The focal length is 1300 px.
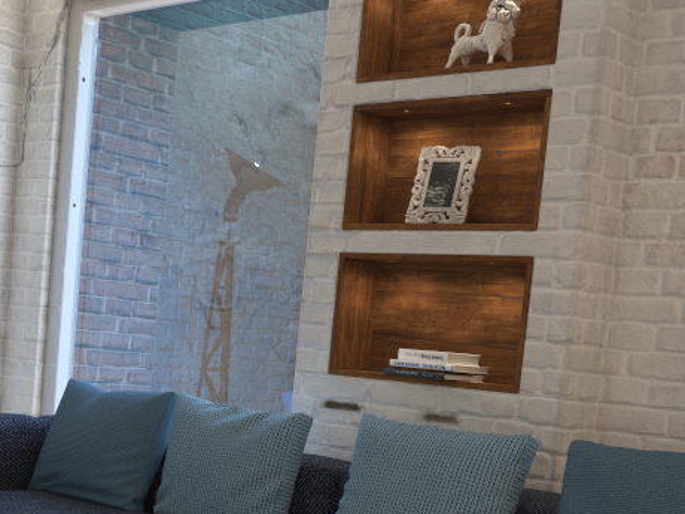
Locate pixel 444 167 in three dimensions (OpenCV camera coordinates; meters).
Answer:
(0.29, -0.25, 3.95)

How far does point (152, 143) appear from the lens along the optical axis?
5055 millimetres

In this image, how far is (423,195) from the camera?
394 centimetres

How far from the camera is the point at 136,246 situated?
199 inches

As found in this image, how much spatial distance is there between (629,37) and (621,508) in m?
1.36

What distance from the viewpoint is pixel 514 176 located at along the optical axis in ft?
12.7

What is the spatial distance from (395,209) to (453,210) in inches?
12.1

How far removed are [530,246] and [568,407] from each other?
45 cm

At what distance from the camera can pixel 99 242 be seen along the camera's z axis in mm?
5207

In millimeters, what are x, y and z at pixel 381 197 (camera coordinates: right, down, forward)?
(119, -178, 4158)

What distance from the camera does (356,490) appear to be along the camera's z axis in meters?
3.33

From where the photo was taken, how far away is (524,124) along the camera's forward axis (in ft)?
12.7

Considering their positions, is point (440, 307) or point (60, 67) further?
point (60, 67)

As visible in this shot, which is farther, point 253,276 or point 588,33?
point 253,276

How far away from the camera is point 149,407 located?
401 cm

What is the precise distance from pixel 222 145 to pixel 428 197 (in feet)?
3.71

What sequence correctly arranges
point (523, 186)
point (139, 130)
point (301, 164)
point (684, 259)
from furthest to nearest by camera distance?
point (139, 130) > point (301, 164) > point (523, 186) > point (684, 259)

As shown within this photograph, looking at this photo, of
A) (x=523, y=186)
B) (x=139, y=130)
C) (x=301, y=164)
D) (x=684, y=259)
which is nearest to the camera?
(x=684, y=259)

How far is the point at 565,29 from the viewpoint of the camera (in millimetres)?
3629

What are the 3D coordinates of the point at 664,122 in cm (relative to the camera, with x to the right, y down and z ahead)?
(84, -34, 360)

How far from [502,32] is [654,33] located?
414mm

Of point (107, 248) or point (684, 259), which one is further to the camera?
point (107, 248)

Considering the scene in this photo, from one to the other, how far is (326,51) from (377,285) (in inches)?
28.8
